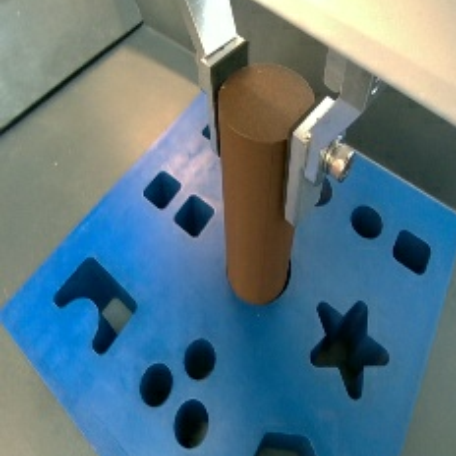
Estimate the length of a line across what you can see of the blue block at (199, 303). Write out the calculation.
Real span ≈ 23.9 cm
Edge pixels: (58, 251), (419, 385)
Span in pixels = √((419 − 58)² + (385 − 251)²) = 385 px
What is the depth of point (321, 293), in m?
0.197
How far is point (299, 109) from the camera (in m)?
0.121
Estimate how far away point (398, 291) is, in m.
0.197
